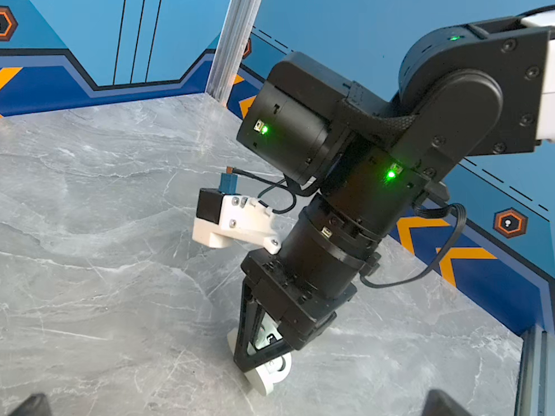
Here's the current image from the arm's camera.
Find the distance between the spot at (182, 391) and the camera.
[A] 33.0 cm [B] 56.0 cm
[A]
Report the depth value at the spot at (497, 382).
[A] 18.1 cm [B] 51.8 cm [C] 30.6 cm
[B]
quick q: the spot at (373, 318) under 100 cm from the cam?
[A] No [B] Yes
[B]
From this vantage point, how far off is the spot at (244, 345)?
[A] 66.3 cm [B] 46.0 cm [C] 31.9 cm
[C]
Where along the depth axis is the spot at (122, 299), counting from the camera?
[A] 18.9 cm [B] 71.1 cm [C] 36.6 cm
[C]
Tell me the distance between the camera and the spot at (512, 327).
[A] 67.5 cm [B] 122.8 cm
[A]
